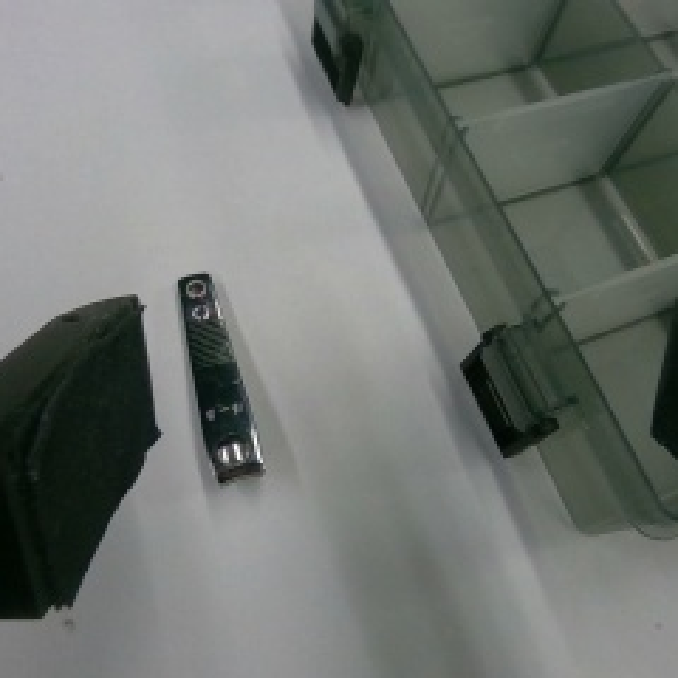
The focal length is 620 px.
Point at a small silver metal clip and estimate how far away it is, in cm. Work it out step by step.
Location: (221, 377)
Edges: (193, 382), (239, 369)
Size in the image = √((239 - 193)² + (382 - 369)²) = 48 px
Actual size ≈ 1.1 cm
Distance from the camera = focal length × actual size / size in the image = 620 × 1.1 / 48 = 14.2 cm
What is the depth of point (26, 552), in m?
0.067
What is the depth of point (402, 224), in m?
0.182
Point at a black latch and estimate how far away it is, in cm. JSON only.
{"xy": [507, 391], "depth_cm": 13.9}
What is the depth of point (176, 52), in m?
0.199
